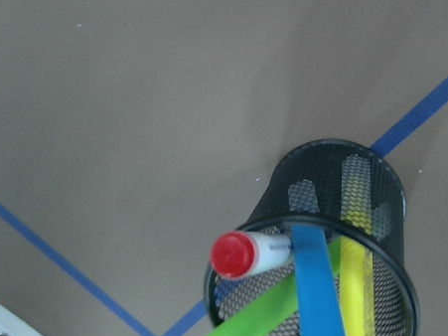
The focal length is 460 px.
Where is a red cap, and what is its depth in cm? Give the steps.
Location: (248, 252)
Endpoints: (230, 277), (236, 231)
Apparent size = sqrt((236 - 230)**2 + (277 - 231)**2) = 46 px
True size ~ 1.6 cm
Distance from the camera = focal length * true size / apparent size = 460 * 1.6 / 46 = 16.0 cm
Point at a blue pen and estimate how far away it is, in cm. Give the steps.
Location: (314, 294)
Endpoints: (298, 302), (336, 296)
Apparent size = sqrt((336 - 298)**2 + (302 - 296)**2) = 38 px
True size ~ 1.4 cm
Distance from the camera = focal length * true size / apparent size = 460 * 1.4 / 38 = 16.9 cm
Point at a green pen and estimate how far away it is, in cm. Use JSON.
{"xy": [254, 317], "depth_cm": 16.7}
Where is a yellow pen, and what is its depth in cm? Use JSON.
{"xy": [356, 294], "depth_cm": 19.1}
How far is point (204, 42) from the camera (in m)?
0.26
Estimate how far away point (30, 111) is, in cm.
30.6
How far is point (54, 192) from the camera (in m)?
0.32
